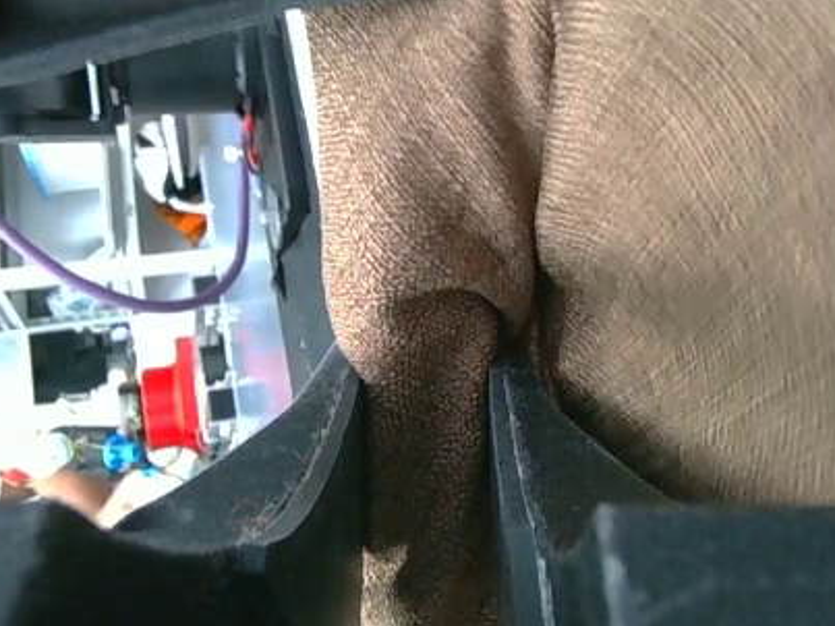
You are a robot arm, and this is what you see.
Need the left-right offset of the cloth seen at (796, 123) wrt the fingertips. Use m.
0.038 to the right

